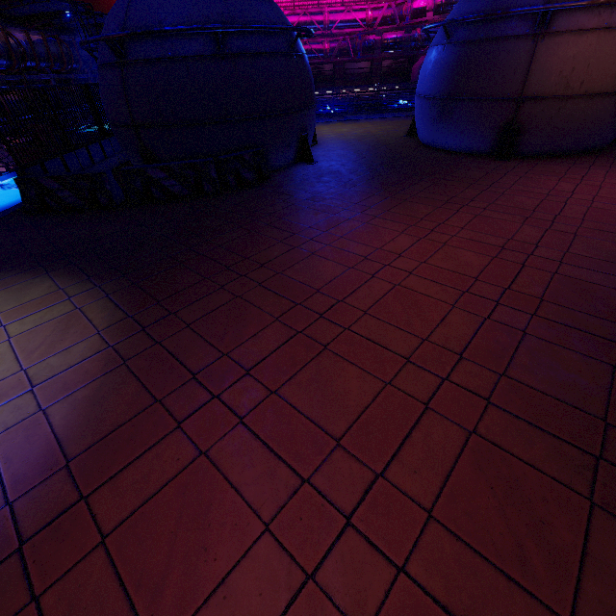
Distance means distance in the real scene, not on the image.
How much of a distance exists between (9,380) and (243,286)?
10.2 feet

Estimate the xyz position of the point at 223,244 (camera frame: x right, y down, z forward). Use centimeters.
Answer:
(-173, -130, 633)

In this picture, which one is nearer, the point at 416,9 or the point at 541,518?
the point at 541,518

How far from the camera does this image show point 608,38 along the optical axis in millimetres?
8500

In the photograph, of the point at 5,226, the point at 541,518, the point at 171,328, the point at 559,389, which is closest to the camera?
the point at 541,518

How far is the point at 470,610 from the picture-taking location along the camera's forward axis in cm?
194

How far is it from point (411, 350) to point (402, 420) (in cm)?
97

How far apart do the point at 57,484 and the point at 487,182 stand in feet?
34.7

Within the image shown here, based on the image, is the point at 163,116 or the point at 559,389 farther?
the point at 163,116

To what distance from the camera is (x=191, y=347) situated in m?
3.96

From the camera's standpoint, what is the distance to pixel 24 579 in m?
2.18

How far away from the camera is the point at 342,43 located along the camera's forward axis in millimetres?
36656

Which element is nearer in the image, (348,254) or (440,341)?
(440,341)

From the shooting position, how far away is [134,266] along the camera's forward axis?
5.82 m

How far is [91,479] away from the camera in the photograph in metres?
2.71

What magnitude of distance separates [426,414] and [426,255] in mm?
3332

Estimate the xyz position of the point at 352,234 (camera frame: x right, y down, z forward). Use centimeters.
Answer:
(93, -153, 640)

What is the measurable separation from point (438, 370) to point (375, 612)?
221cm

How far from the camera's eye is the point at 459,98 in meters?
10.5

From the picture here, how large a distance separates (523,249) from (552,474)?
424 cm

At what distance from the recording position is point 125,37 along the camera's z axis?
7.99 m

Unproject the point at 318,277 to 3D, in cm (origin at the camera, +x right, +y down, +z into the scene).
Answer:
(17, -51, 514)

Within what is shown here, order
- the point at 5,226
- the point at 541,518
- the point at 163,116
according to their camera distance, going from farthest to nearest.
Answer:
the point at 163,116
the point at 5,226
the point at 541,518
